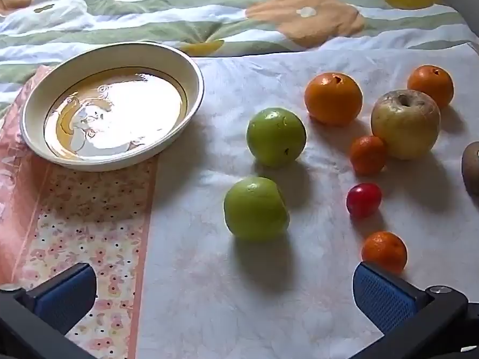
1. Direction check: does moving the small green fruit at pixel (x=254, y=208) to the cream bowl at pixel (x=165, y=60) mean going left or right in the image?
Left.
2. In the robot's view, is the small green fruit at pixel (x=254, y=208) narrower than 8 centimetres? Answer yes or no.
Yes.
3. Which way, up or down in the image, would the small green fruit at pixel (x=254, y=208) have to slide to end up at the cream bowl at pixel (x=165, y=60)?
Up.
